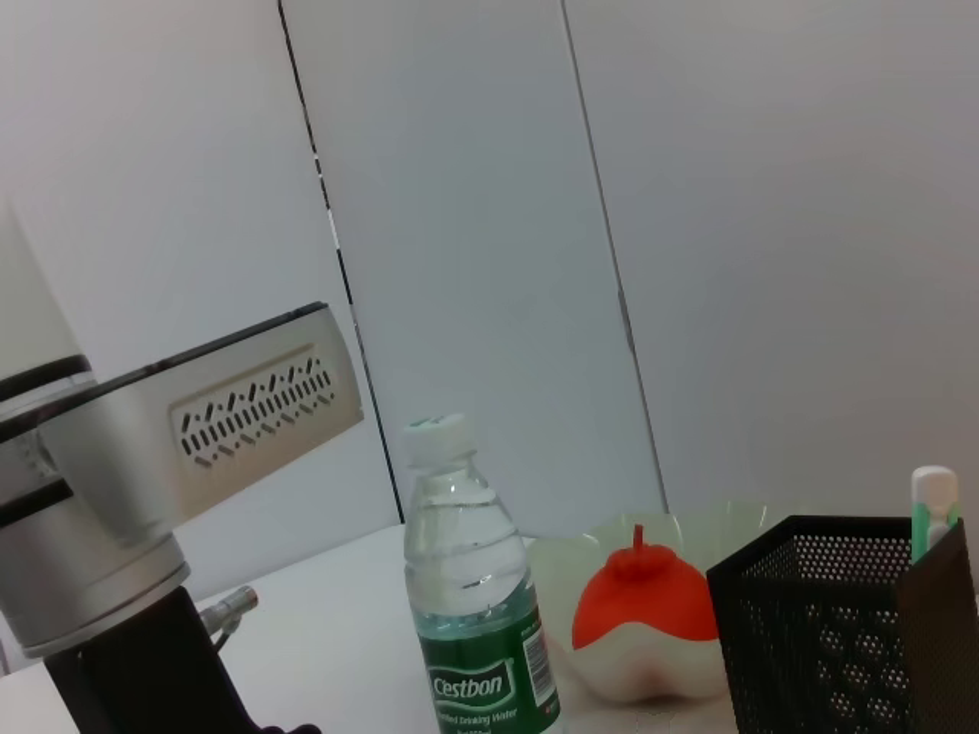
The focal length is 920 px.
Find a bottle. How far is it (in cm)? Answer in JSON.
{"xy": [467, 574], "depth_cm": 42.5}
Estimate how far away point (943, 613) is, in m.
0.331
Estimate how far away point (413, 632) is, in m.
0.682
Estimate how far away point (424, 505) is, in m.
0.437
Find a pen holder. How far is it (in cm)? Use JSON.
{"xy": [848, 638], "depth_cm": 32.0}
